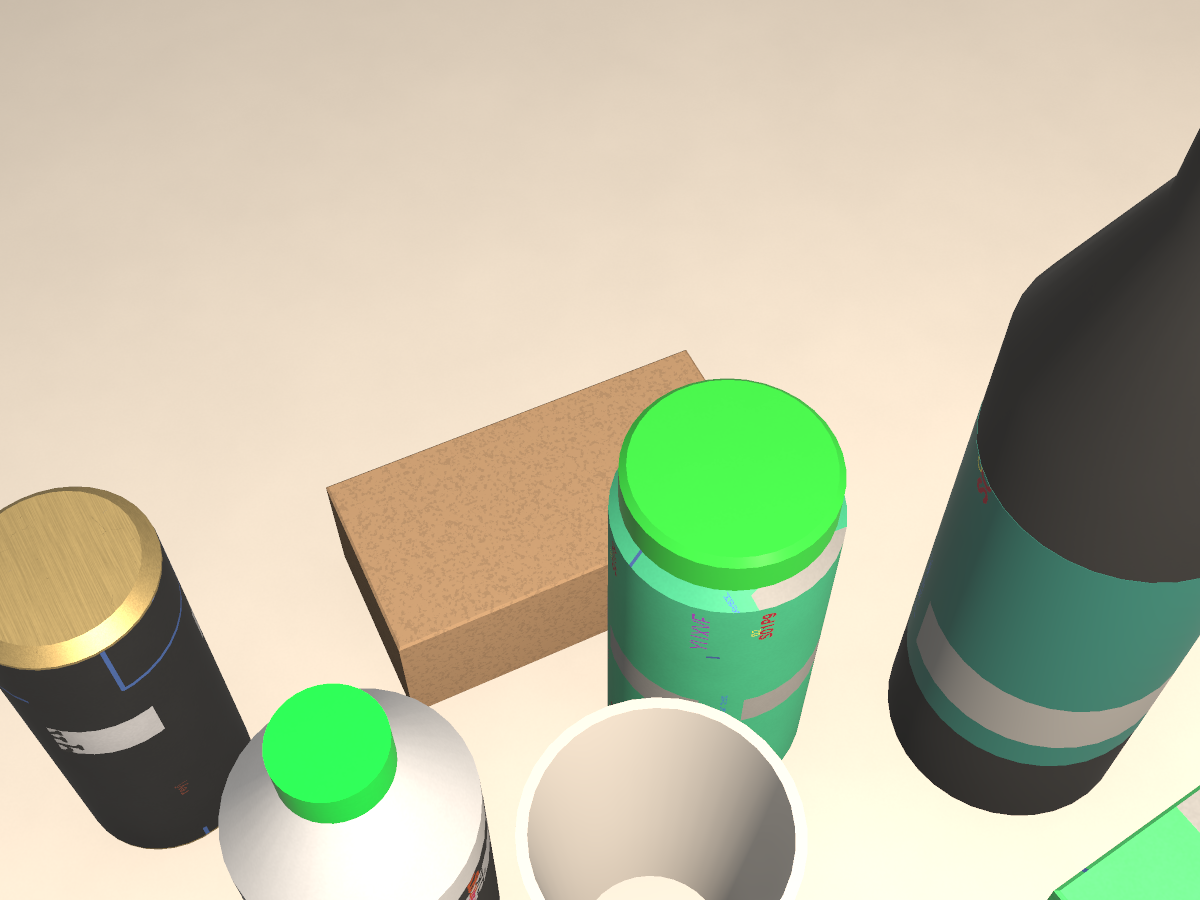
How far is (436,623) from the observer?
18.94 inches

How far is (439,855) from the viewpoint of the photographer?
0.38m

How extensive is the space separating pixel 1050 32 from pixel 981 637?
37.9 centimetres

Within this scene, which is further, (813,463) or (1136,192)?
(1136,192)

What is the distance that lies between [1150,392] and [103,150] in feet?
1.57

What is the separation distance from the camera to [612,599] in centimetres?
43.5

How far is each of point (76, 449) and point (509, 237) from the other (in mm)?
188

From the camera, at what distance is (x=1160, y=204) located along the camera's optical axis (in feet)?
1.06

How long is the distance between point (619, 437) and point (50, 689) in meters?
0.20

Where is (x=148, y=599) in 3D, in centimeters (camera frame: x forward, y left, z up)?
(39.1, 11.3, -3.7)

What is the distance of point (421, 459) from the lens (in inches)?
20.29

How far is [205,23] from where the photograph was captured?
70.5 centimetres

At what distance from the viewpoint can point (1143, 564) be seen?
0.36 metres

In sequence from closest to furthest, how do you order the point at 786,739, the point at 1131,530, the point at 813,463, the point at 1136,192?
the point at 1131,530
the point at 813,463
the point at 786,739
the point at 1136,192

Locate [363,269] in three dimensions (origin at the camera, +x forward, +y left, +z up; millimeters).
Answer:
(623, 95, 72)

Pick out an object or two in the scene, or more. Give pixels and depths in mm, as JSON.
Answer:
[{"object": "box", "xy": [495, 535], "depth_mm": 499}, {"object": "jar", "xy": [724, 552], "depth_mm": 380}]

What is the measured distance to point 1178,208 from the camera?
315 millimetres

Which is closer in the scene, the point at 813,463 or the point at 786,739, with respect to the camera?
the point at 813,463
